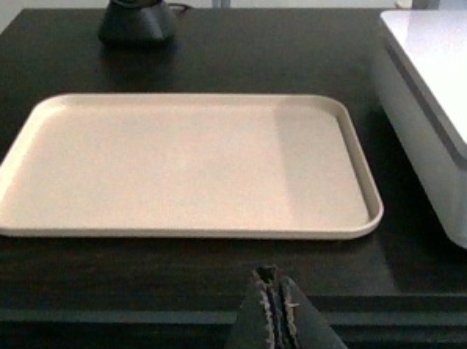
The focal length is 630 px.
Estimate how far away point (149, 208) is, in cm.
48.2
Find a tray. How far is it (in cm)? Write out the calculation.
Pixel: (246, 166)
Edge pixels: (2, 163), (367, 167)
Size in pixels = √((367 − 2)² + (167 − 163)²) = 365 px
Physical size ≈ 30.0 cm
Depth = focal length × physical size / size in pixels = 630 × 30.0 / 365 = 51.8 cm
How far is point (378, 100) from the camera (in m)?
0.640
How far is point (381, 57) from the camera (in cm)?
59.7
